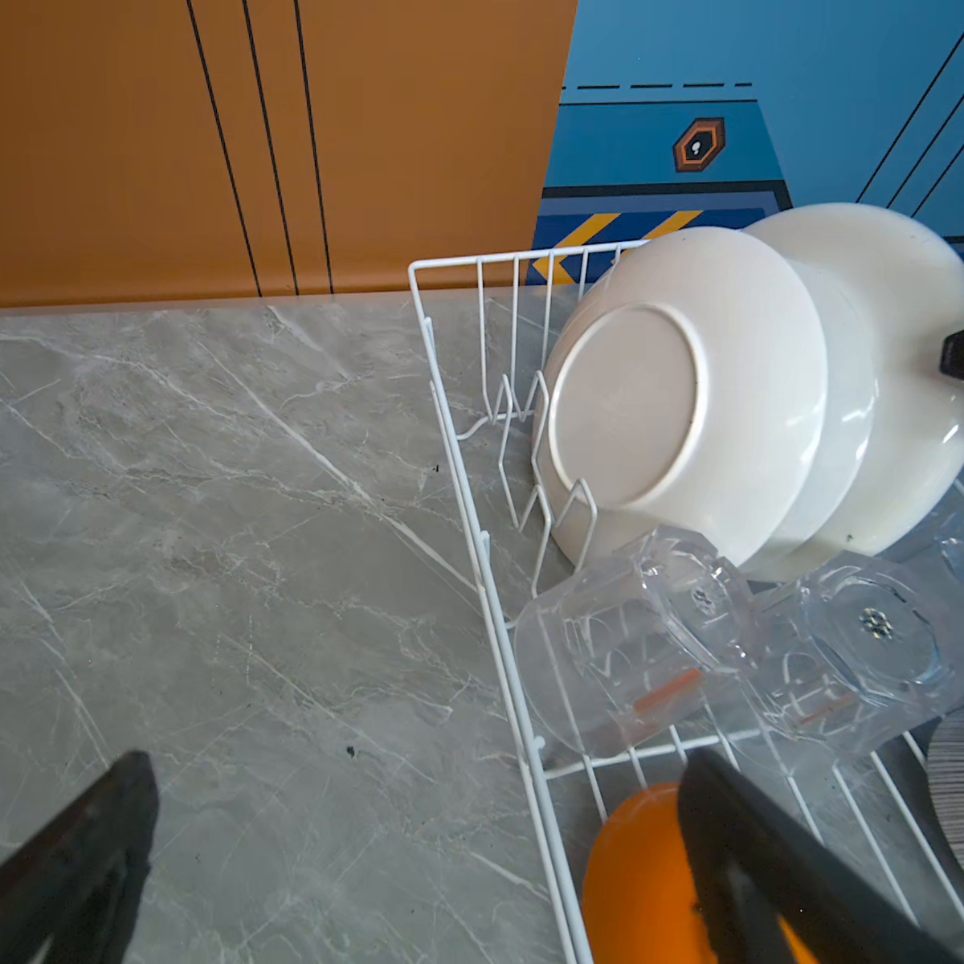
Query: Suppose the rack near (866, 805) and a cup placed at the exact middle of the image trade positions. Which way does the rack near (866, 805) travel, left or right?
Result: left
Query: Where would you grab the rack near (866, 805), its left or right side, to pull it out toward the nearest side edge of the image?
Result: right
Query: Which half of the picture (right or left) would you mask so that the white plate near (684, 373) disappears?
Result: right
